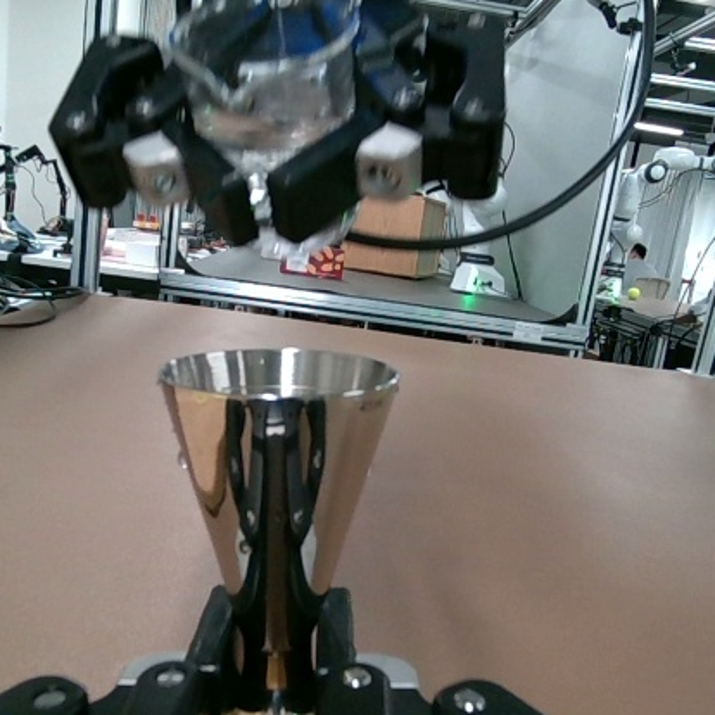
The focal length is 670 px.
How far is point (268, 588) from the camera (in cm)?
12.1
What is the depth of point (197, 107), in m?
0.22
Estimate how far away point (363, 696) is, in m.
0.11
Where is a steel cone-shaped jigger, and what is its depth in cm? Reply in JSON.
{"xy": [275, 425], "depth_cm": 10.8}
